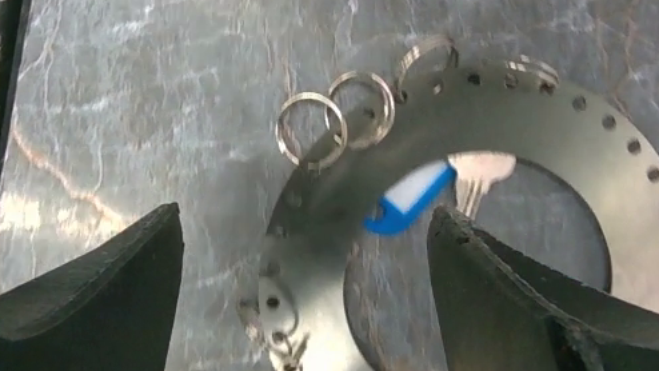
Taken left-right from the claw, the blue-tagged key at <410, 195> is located 1.3 inches right.
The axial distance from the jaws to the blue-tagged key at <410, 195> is 0.9 inches.
